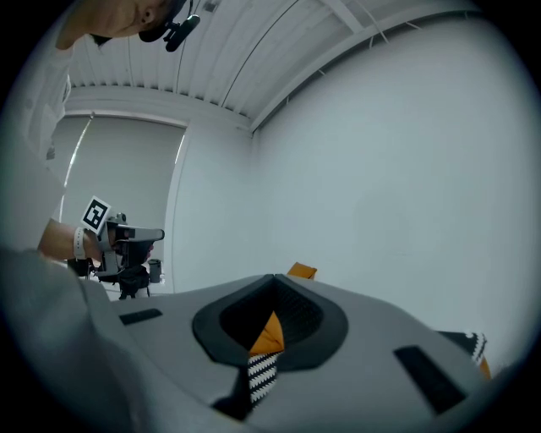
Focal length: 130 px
For this image, determine the depth of the spot at pixel column 212, row 112.
5.0 feet.

Work out which of the spot at pixel column 290, row 199 and the spot at pixel column 312, row 165 is closer to the camera.
The spot at pixel column 312, row 165.

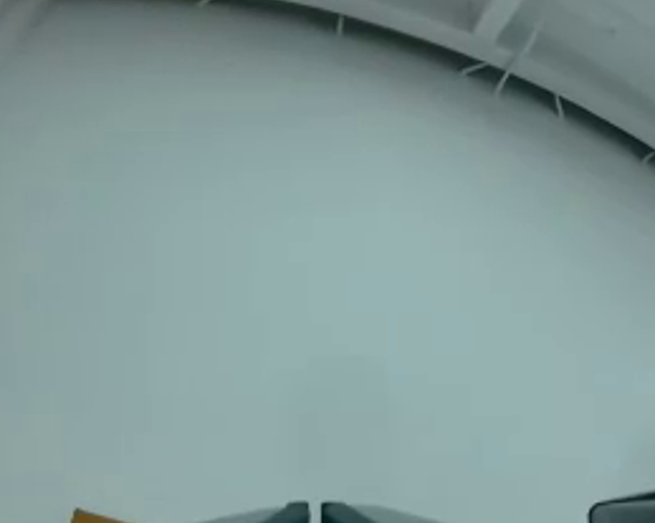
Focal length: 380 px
For this image, determine the depth of the spot at pixel column 600, row 190.
5.1 feet.

Work out which of the spot at pixel column 393, row 276 and the spot at pixel column 615, row 87 is closer to the camera.
The spot at pixel column 393, row 276.

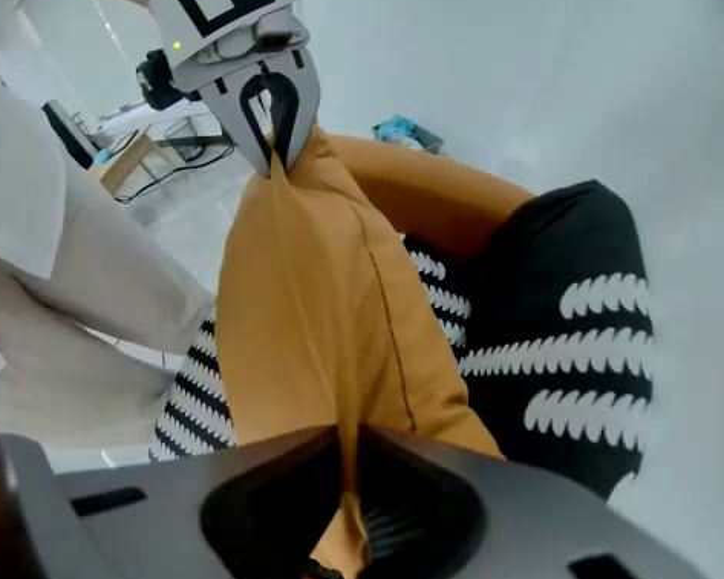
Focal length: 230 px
For this image, determine the depth of the spot at pixel column 256, row 150.
0.6 feet.

Work out which of the spot at pixel column 548, row 210 and the spot at pixel column 195, row 412 is closer to the camera.
The spot at pixel column 548, row 210.

